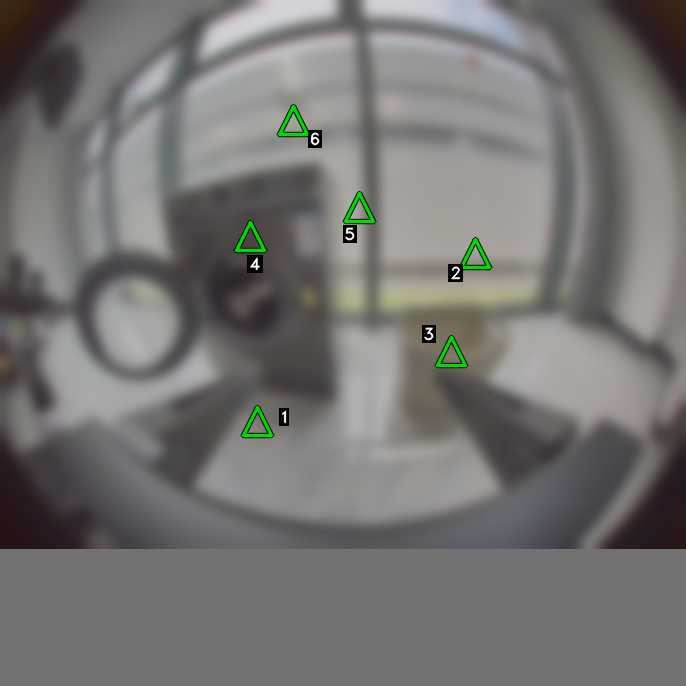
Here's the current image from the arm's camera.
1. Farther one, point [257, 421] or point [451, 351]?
point [451, 351]
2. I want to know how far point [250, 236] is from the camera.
476 millimeters
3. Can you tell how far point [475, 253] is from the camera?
1046 millimeters
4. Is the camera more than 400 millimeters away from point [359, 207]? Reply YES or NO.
YES
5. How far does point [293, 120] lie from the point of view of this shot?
901 millimeters
